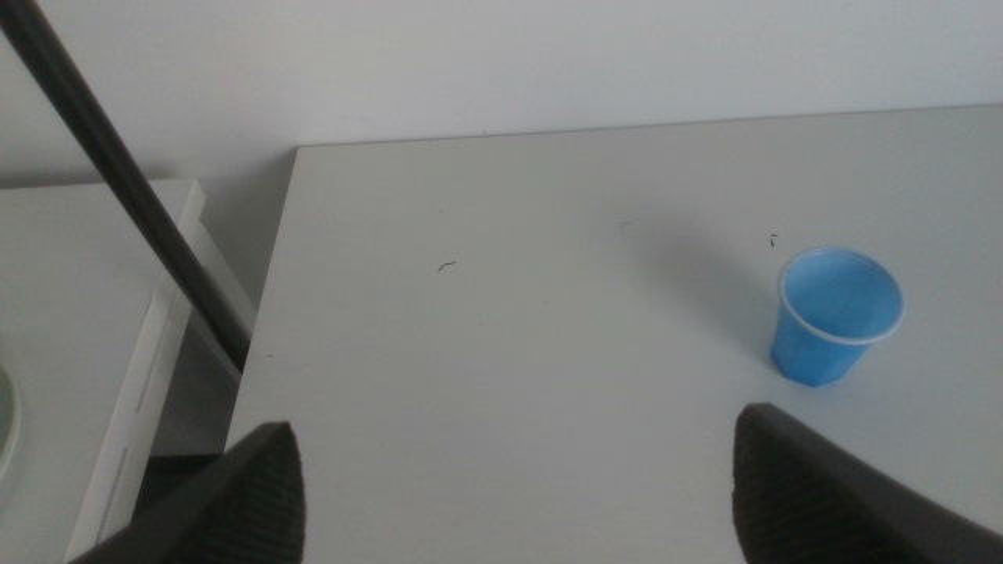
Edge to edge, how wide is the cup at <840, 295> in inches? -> 3.5
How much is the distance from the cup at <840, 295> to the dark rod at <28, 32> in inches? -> 18.7
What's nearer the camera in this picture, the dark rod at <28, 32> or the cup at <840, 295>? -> dark rod
